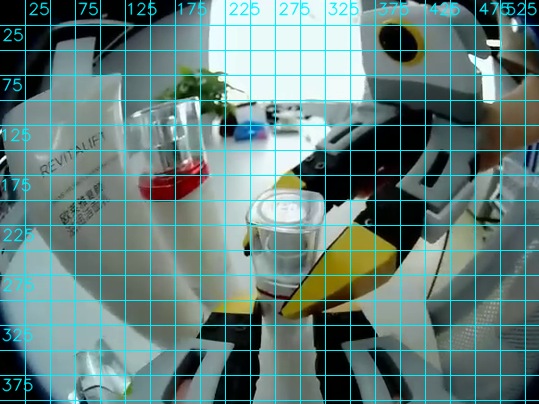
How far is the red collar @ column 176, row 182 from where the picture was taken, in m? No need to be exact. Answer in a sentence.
The distance from the camera to the red collar @ column 176, row 182 is 0.09 m.

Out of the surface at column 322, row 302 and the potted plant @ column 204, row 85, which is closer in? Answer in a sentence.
Of the potted plant @ column 204, row 85 and the surface at column 322, row 302, the one nearer the lens is the surface at column 322, row 302.

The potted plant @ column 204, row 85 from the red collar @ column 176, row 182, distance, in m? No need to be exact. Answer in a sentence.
The actual distance between the potted plant @ column 204, row 85 and the red collar @ column 176, row 182 is close to 0.77 m.

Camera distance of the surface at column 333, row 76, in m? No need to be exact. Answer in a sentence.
The surface at column 333, row 76 sits 1.67 m from the camera.

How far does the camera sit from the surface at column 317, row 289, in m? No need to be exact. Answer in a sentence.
From the viewpoint of this photo, the surface at column 317, row 289 is 0.06 m away.

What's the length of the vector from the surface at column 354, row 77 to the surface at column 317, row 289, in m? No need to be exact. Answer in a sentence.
Between the surface at column 354, row 77 and the surface at column 317, row 289, the distance is 2.29 m.

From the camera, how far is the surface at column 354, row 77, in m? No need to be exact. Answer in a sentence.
The surface at column 354, row 77 sits 1.63 m from the camera.

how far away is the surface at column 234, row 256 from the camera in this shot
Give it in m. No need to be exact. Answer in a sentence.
The estimated depth of the surface at column 234, row 256 from the camera is 0.21 m.

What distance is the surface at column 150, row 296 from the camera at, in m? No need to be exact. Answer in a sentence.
The range from the camera to the surface at column 150, row 296 is 0.07 m.

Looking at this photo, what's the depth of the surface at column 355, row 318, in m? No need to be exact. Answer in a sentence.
From where the picture was taken, the surface at column 355, row 318 is about 0.07 m away.

